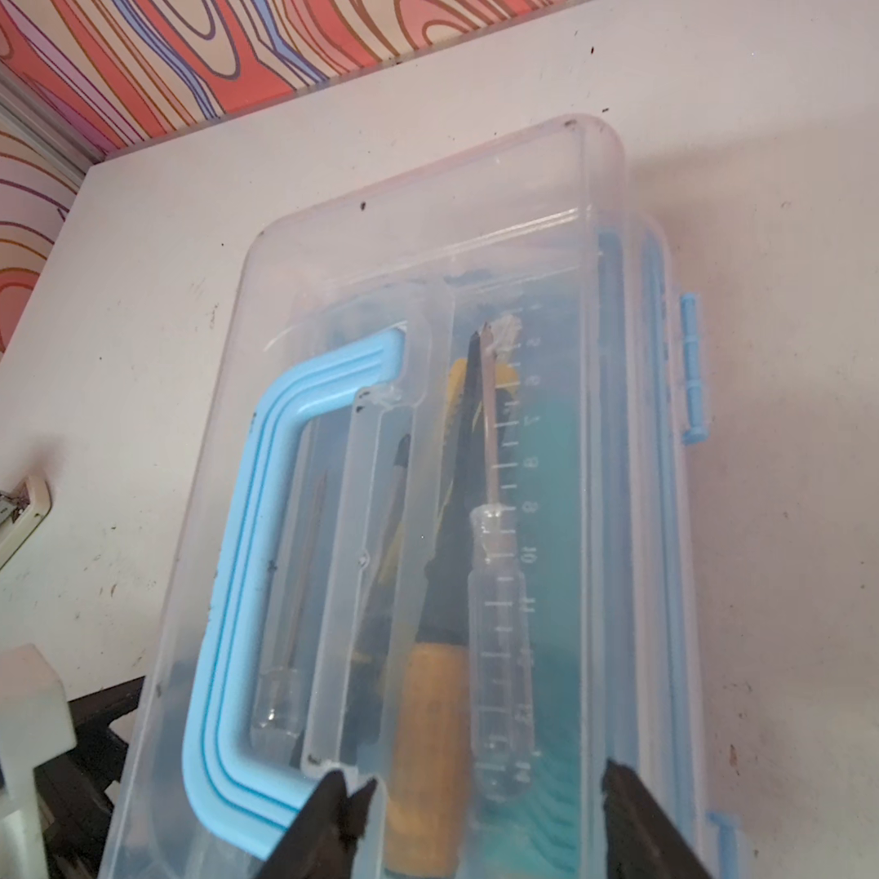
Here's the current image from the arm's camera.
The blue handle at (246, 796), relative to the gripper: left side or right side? left
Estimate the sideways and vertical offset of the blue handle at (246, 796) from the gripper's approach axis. 5.2 centimeters to the left and 3.5 centimeters down
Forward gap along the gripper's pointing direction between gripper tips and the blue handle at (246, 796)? around 2.6 centimeters
